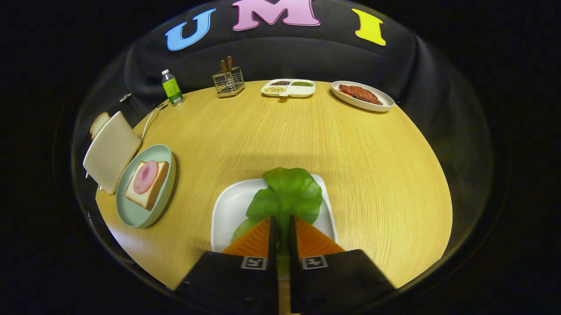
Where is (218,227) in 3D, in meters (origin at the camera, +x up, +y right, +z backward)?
(-0.093, -0.083, -0.151)

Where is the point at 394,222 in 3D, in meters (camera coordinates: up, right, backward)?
(-0.094, 0.153, -0.138)

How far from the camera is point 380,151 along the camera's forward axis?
0.731 ft

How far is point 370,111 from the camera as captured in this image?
1.023 ft

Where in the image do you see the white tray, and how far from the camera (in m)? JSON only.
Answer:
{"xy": [228, 210], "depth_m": 0.169}

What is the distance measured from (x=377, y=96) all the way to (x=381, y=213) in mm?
436

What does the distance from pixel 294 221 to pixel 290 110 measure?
11.18 inches

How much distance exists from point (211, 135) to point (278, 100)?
0.211 meters

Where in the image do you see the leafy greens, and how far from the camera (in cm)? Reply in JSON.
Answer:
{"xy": [289, 192], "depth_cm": 16.5}

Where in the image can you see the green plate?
(131,210)

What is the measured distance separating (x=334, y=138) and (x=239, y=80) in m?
0.431

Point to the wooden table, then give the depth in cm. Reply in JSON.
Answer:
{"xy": [372, 175], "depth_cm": 19.3}

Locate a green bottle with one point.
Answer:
[172,87]

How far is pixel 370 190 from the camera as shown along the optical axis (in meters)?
0.176

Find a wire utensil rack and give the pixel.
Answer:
[228, 81]

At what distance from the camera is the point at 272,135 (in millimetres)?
262

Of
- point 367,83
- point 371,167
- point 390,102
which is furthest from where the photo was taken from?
point 367,83

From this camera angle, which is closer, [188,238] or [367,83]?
[188,238]

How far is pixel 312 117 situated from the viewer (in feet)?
0.971

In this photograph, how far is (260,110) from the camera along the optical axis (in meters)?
0.329

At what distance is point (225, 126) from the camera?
0.972 ft

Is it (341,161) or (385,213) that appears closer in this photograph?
(385,213)

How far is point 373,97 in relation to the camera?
310mm
